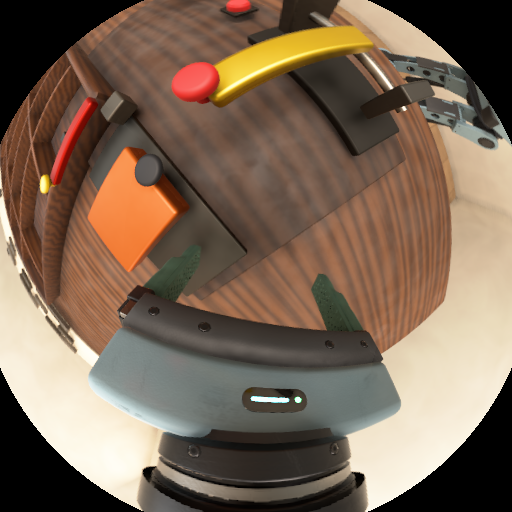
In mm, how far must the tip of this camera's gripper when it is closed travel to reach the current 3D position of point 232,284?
76

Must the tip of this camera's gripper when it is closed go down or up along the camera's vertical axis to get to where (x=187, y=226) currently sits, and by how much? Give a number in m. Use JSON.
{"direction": "up", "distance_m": 0.042}

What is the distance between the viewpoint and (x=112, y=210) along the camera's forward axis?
4.15 inches

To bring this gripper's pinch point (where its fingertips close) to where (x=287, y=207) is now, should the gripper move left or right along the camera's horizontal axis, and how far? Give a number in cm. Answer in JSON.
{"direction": "right", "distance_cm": 2.9}

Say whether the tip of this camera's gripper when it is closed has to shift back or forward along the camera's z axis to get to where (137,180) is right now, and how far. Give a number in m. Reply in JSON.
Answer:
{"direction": "back", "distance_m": 0.063}

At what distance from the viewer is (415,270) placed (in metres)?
0.21

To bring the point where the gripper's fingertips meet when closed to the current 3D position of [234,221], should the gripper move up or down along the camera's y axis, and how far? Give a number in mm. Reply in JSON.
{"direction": "up", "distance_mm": 48}

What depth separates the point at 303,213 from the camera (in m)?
0.17

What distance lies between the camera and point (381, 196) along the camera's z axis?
0.536ft

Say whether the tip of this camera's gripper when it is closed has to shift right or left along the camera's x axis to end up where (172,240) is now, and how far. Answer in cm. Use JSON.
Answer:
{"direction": "left", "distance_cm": 9.2}

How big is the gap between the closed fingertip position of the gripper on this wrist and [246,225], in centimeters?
4.9

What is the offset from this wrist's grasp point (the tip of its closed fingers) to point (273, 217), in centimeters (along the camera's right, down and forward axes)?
(1.5, -5.2, 1.5)

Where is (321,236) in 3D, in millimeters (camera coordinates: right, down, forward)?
(77, -23, 188)

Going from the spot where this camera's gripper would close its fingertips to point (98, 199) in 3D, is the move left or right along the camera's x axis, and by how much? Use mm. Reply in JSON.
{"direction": "left", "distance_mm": 147}

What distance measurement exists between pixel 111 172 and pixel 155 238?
7.4cm

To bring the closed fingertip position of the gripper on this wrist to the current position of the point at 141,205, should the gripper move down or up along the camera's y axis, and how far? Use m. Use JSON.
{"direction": "up", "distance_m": 0.052}

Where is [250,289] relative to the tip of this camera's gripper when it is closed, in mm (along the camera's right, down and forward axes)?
(-10, 32, 67)

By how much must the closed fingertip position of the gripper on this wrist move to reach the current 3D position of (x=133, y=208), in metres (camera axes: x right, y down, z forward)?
(-0.101, -0.050, -0.046)

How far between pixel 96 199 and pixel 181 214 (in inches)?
3.69

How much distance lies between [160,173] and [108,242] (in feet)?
0.30
